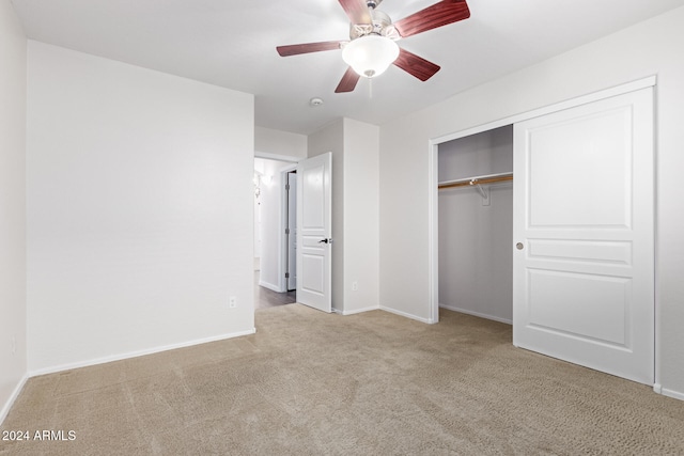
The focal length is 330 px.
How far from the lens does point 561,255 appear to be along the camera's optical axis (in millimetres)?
2777

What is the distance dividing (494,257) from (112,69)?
4352 millimetres

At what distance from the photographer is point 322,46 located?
6.67 feet

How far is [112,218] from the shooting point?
280 cm

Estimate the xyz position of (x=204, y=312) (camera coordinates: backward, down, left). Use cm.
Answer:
(-325, 83, 134)

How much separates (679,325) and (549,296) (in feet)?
2.67

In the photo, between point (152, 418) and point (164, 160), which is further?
point (164, 160)

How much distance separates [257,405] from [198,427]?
0.35m

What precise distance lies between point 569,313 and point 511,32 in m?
2.24

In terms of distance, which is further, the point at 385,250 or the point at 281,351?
the point at 385,250

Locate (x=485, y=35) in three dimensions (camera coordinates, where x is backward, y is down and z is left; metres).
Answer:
(-2.47, -1.43, -1.07)

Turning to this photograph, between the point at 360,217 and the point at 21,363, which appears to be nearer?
the point at 21,363

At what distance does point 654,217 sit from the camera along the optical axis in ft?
7.48

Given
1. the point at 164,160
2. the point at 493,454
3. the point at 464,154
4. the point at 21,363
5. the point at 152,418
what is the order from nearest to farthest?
the point at 493,454 < the point at 152,418 < the point at 21,363 < the point at 164,160 < the point at 464,154

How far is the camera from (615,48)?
2.45m

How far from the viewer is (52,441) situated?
1.72m

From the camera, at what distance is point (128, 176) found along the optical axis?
288cm

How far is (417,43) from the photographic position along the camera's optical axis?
256 centimetres

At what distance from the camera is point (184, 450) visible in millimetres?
1640

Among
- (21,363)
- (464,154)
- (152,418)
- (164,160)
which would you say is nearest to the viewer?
(152,418)

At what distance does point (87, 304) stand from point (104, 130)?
4.73 ft

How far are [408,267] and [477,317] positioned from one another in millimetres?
1068

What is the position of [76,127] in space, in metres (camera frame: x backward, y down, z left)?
(-2.67, -0.81, 2.14)
